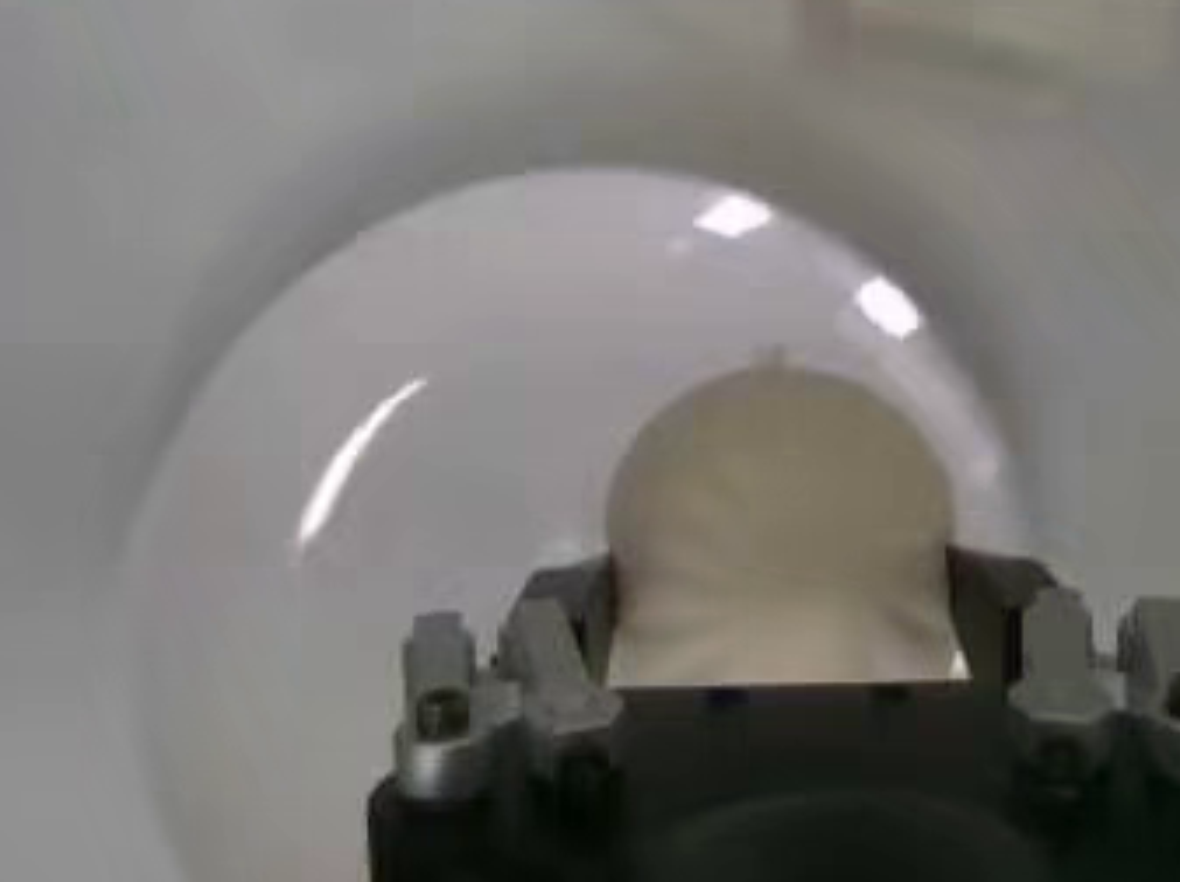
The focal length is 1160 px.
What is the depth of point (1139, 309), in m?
0.481
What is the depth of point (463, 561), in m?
0.409
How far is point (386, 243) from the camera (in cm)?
39.0
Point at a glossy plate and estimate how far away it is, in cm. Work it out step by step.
Position in the image: (418, 414)
Edge pixels: (138, 732), (883, 273)
Size in pixels = sqrt((883 - 138)^2 + (732 - 273)^2) = 875 px
Actual size: about 29.3 cm
Depth = focal length * actual size / size in pixels = 1160 * 29.3 / 875 = 38.8 cm
